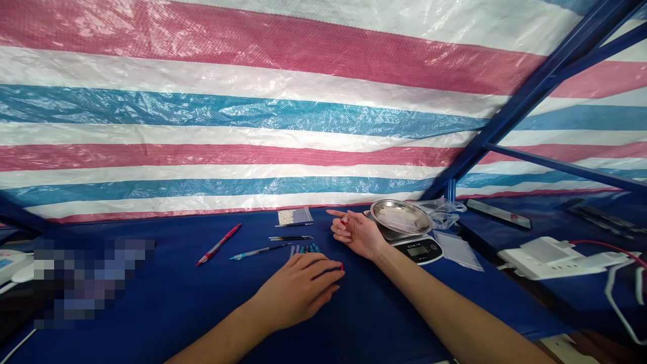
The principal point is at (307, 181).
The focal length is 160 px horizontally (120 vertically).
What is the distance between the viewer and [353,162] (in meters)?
0.446

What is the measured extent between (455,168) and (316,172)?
39.6cm

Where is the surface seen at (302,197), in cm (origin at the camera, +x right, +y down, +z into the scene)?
(-1.8, 7.0, 52.0)

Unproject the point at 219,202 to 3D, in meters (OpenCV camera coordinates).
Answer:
(-0.273, 0.085, 0.490)

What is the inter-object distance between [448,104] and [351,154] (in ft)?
0.770

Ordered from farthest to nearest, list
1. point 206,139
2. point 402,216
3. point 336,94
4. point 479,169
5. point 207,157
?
point 479,169
point 402,216
point 207,157
point 206,139
point 336,94

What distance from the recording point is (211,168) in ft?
1.402

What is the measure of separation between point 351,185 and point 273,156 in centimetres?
26.9

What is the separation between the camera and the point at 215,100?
12.38 inches

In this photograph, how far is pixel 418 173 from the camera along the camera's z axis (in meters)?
0.468

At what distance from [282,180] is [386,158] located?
1.024ft

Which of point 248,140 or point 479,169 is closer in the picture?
point 248,140

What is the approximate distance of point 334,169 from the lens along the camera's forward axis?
18.91 inches

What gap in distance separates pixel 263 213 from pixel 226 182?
16.6cm

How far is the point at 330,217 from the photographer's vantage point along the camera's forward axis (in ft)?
1.598

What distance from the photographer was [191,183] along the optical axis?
1.483ft

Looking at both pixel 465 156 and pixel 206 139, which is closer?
pixel 206 139

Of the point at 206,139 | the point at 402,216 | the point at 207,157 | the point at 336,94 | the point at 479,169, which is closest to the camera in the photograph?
the point at 336,94

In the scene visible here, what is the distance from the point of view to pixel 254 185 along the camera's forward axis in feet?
1.575

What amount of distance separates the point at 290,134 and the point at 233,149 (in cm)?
15.7

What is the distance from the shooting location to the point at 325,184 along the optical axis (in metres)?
0.506

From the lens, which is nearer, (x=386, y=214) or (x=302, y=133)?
(x=302, y=133)

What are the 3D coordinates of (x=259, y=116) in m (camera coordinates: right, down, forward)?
(-0.105, -0.187, 0.344)
